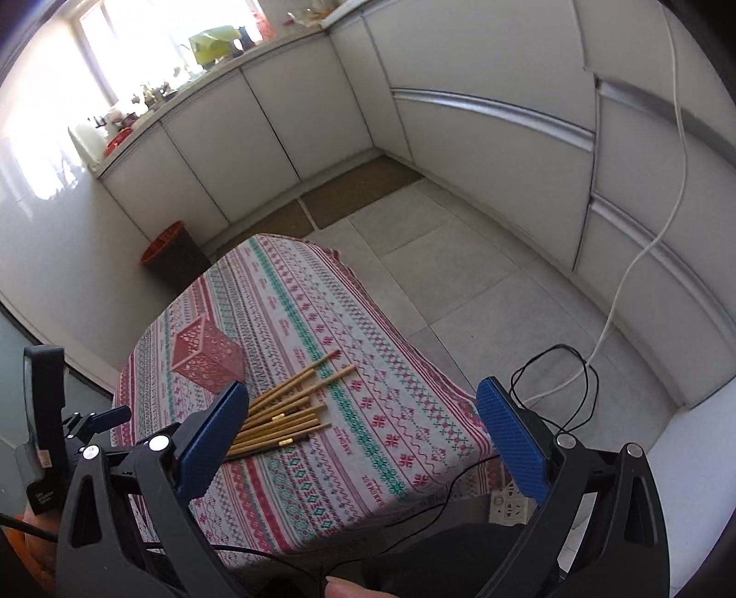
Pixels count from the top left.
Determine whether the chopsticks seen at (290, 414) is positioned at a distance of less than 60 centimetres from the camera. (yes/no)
yes
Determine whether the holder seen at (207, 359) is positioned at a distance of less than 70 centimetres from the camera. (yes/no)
yes
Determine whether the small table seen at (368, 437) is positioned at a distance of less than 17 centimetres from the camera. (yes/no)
no
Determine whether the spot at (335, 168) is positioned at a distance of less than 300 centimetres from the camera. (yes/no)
yes
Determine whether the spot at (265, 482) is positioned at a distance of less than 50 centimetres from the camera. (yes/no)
yes
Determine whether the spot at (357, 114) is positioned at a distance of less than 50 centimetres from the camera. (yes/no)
no
